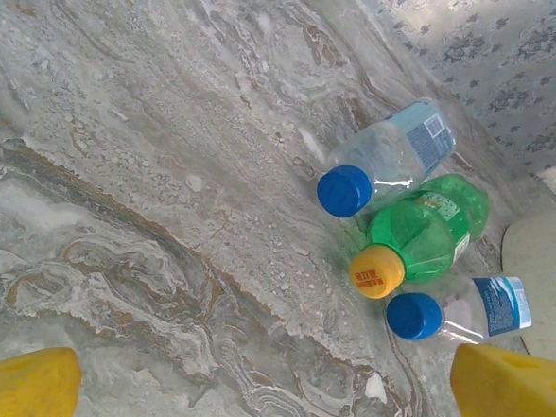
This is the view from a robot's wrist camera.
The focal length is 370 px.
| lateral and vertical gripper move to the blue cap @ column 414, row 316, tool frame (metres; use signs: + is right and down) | 0.097, 0.081 |
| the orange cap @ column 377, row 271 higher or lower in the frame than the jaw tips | higher |
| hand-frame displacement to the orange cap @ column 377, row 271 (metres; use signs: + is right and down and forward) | 0.069, 0.048, 0.120 |
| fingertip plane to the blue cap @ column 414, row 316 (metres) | 0.121 |
